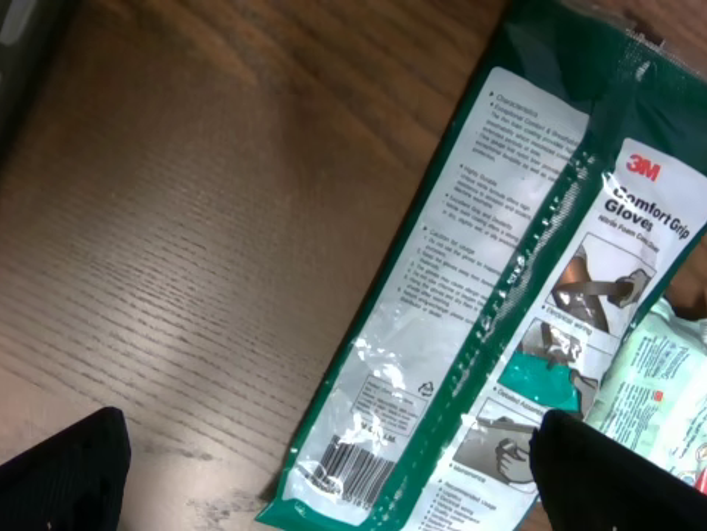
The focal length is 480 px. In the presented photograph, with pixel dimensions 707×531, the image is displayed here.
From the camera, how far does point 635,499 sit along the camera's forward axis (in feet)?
0.218

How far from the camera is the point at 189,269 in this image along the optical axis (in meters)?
0.229

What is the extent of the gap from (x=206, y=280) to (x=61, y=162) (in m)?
0.085

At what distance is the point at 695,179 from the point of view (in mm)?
231

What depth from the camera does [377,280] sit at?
243 mm

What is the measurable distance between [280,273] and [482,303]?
10.1 centimetres

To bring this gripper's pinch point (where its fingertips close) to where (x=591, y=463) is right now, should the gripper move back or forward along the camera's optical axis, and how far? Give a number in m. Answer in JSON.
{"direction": "back", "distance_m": 0.018}

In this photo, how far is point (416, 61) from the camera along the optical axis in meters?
0.223

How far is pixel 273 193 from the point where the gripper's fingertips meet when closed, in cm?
15.2

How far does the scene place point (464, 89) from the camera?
229 mm

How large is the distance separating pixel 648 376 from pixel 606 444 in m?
0.213

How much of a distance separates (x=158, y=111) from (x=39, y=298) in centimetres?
10.7

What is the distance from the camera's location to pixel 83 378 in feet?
0.767

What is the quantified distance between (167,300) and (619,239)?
0.219 meters

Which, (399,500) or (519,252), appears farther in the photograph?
(399,500)

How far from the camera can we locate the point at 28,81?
20.0 cm

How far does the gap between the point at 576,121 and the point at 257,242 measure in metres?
0.159

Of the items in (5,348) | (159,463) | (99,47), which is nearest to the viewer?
(99,47)

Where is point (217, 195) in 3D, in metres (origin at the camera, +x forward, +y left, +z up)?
(0.223, 0.065, 0.033)

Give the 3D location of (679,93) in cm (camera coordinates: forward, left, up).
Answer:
(22.7, -15.0, 7.9)

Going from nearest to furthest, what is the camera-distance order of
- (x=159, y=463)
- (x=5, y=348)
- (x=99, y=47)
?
(x=99, y=47) → (x=5, y=348) → (x=159, y=463)

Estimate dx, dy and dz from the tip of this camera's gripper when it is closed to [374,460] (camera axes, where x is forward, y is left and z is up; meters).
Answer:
(0.155, -0.017, -0.068)

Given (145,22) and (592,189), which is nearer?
(145,22)

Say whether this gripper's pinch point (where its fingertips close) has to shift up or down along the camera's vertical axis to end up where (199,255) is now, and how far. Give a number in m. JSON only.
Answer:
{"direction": "up", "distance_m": 0.039}

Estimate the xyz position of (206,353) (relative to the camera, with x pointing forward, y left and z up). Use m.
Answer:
(0.240, 0.075, -0.045)

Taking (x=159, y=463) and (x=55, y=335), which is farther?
(x=159, y=463)

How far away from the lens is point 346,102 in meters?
0.223
